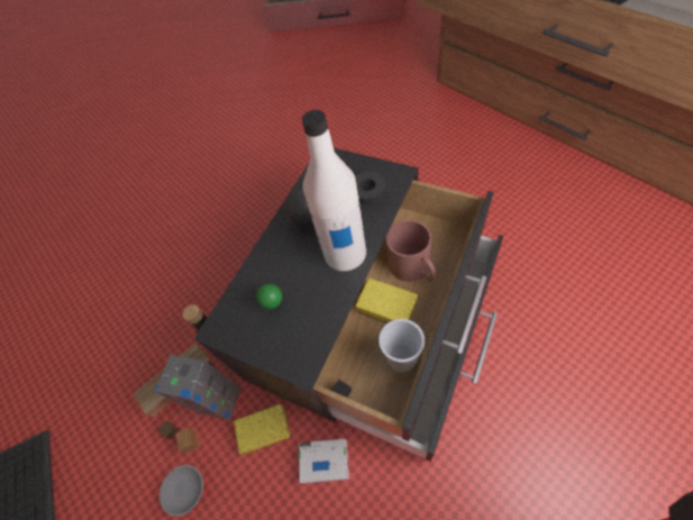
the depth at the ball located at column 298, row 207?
74.3 cm
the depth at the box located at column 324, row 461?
77.4 cm
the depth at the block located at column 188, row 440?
81.7 cm
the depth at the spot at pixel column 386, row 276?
85.0 cm
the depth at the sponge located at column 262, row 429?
82.1 cm
